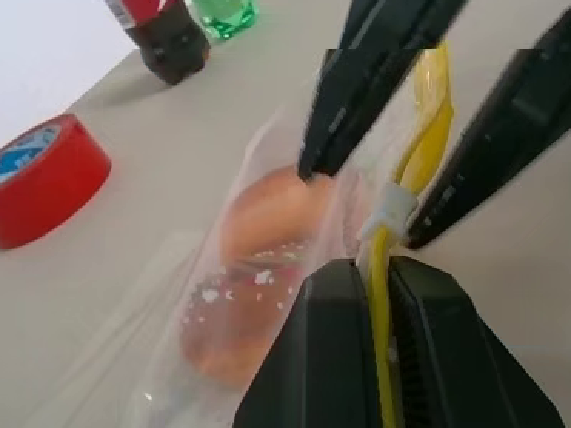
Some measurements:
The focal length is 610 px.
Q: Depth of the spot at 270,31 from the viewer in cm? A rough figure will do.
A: 56
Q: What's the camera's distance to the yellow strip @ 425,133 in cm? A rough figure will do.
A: 11
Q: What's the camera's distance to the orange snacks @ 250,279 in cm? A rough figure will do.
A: 25
